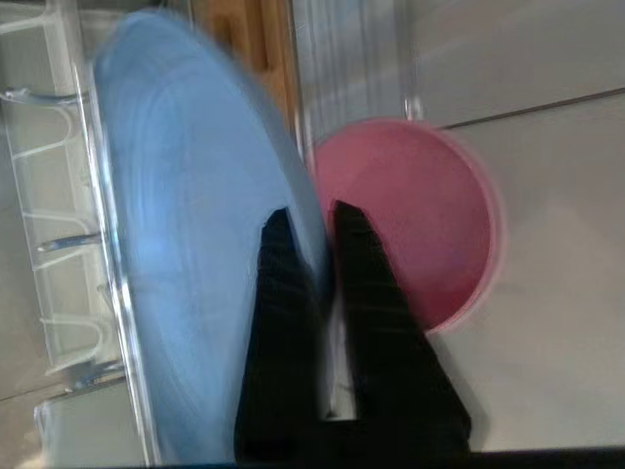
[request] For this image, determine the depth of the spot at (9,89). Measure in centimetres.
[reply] 45 cm.
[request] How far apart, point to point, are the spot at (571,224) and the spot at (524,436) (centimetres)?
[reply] 18 cm.
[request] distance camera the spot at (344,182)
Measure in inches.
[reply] 11 in.
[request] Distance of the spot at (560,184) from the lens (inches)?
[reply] 11 in.
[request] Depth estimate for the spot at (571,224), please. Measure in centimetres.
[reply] 29 cm.
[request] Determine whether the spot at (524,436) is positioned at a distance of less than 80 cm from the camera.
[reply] Yes.
